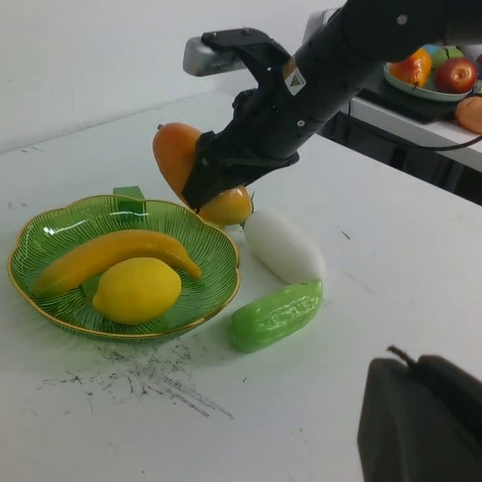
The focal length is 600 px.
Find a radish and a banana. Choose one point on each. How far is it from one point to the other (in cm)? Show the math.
Radish: pixel (282, 246), depth ≈ 68.7 cm
Banana: pixel (118, 246), depth ≈ 66.0 cm
Gap in the image plane ≈ 18.4 cm
Depth gap = 68.7 - 66.0 = 2.7 cm
Distance = sqrt(gap in the image plane^2 + depth gap^2) = sqrt(18.4^2 + 2.7^2) = 18.6 cm
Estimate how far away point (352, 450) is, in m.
0.540
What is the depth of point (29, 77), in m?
0.868
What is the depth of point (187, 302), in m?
0.655
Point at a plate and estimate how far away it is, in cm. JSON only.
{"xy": [62, 228], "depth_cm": 71.7}
